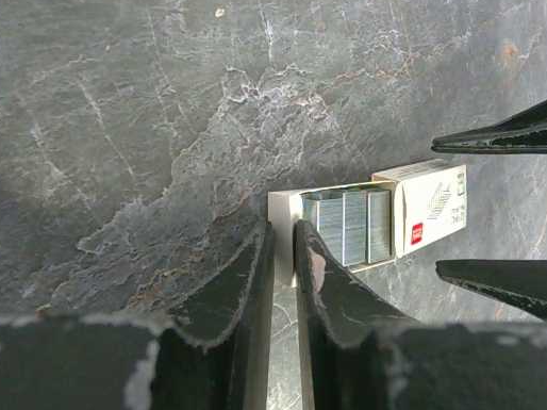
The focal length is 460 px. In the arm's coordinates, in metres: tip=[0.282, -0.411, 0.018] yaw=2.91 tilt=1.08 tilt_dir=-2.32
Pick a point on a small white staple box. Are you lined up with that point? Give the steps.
Small white staple box: at (427, 184)
Going straight down, the gripper lands at: (268, 230)
Error right in the picture ≈ 0.070 m
Error up in the picture ≈ 0.013 m
Picture right, in the arm's axes = (cos(yaw), sin(yaw)) = (cos(2.91), sin(2.91)) = (-0.973, 0.230)
Picture up, in the arm's axes = (-sin(yaw), cos(yaw)) = (-0.230, -0.973)
Move = error right × picture right + error up × picture up = 0.070 × (-0.973, 0.230) + 0.013 × (-0.230, -0.973) = (-0.071, 0.003) m
Goal = tip + move = (0.282, -0.411) + (-0.071, 0.003) = (0.211, -0.408) m
Distance to move = √((-0.071)² + 0.003²) = 0.071 m
Lined up (within 0.02 m)? 0.071 ≥ 0.02, so no
